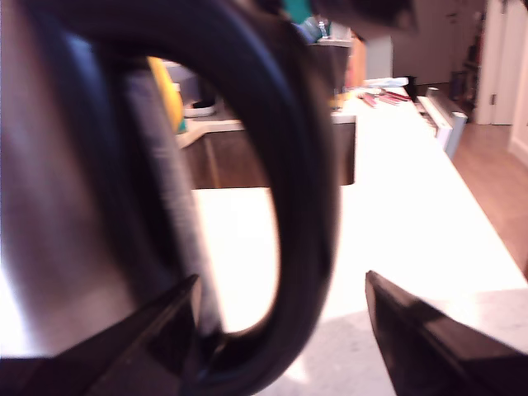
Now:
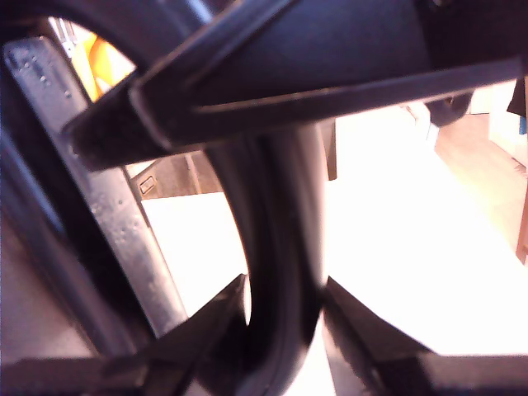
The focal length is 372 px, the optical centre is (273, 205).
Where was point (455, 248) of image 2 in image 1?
[463, 262]
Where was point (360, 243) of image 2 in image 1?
[372, 250]
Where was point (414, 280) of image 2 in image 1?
[421, 290]
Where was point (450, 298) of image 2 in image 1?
[453, 308]
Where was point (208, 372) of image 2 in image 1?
on the gripper
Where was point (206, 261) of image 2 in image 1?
[224, 256]
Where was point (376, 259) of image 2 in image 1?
[386, 266]
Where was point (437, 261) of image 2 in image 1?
[444, 273]
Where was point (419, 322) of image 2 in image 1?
hidden
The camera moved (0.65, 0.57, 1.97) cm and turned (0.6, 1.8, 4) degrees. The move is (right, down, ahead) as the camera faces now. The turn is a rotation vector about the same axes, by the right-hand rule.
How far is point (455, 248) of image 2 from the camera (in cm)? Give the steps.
Same point in image 1: (463, 262)
Lens distortion: small
Corrected for the turn = (463, 262) rotated by (-0.6, -1.8, -4) degrees = (452, 252)
Disparity in y = 252 - 248 = 4 px, too small to triangulate
Estimated depth ≈ 30.9 cm
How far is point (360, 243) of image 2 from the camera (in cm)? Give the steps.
Same point in image 1: (372, 250)
Lens distortion: small
Corrected for the turn = (372, 250) rotated by (-0.6, -1.8, -4) degrees = (363, 247)
Disparity in y = 247 - 243 = 4 px, too small to triangulate
Estimated depth ≈ 33.9 cm
